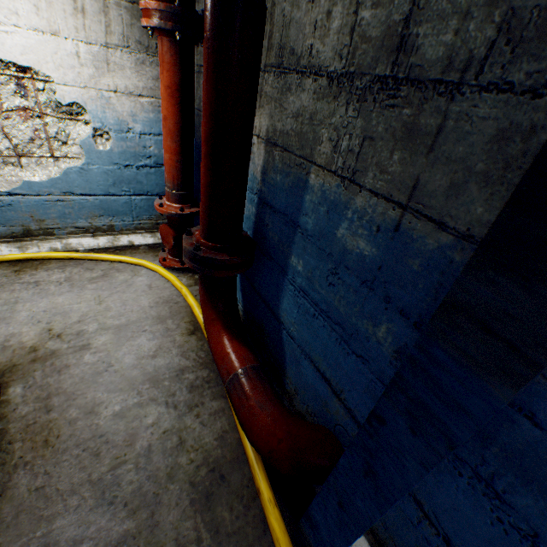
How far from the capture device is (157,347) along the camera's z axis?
2203 mm

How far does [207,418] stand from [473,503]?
4.73ft

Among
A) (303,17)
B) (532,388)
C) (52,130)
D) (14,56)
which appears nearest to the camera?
(532,388)

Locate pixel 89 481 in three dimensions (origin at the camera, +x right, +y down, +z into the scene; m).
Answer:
(-0.97, 1.09, 1.44)

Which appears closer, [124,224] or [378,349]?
[378,349]

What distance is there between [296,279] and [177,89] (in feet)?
6.20

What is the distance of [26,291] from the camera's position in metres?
2.46

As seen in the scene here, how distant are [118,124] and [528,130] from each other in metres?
3.18

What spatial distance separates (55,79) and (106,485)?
3076 mm

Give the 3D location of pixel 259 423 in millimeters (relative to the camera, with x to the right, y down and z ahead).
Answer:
(-76, 804, 1466)

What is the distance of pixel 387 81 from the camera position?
2.98 ft

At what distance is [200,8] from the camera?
210 cm

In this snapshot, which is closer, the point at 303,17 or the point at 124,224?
the point at 303,17

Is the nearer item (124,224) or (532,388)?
(532,388)

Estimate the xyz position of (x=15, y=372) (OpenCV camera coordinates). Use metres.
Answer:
(-1.74, 0.67, 1.85)

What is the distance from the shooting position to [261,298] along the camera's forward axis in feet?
6.50

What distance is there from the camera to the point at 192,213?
2738 millimetres

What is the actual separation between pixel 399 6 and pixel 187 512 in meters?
2.27

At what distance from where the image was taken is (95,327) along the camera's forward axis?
2262mm

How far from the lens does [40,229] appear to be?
2.87m

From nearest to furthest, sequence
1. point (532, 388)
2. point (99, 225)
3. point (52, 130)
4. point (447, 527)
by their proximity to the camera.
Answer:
1. point (532, 388)
2. point (447, 527)
3. point (52, 130)
4. point (99, 225)

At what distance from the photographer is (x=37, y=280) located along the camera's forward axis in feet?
8.54

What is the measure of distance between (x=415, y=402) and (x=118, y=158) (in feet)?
10.9
